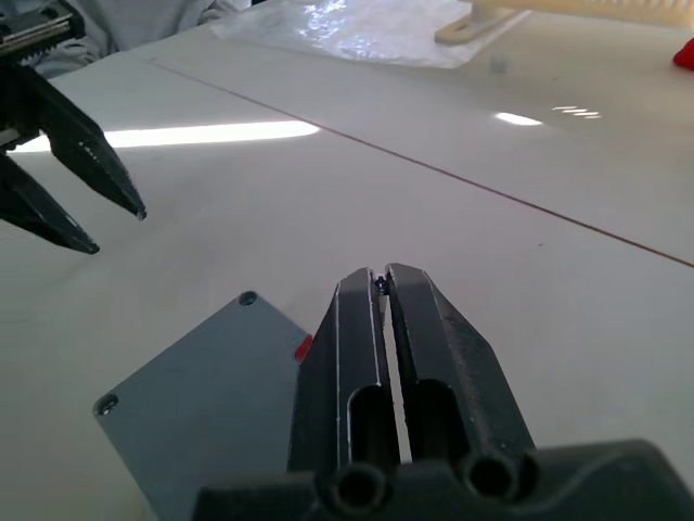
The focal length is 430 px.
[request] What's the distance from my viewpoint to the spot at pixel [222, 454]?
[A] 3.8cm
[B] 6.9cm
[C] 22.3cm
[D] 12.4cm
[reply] [D] 12.4cm
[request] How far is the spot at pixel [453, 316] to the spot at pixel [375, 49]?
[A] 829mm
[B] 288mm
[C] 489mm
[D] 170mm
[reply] [C] 489mm
